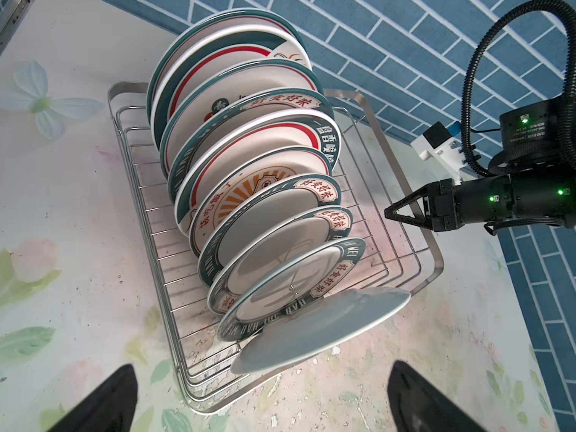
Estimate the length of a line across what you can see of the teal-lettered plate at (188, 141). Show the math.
Actual span ~ 16.0 cm
Opposite edges: (160, 154), (311, 89)
Span in pixels = sqrt((311 - 160)**2 + (154 - 89)**2) = 164 px
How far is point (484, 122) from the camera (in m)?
0.651
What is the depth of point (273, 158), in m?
0.247
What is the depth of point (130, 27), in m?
0.433
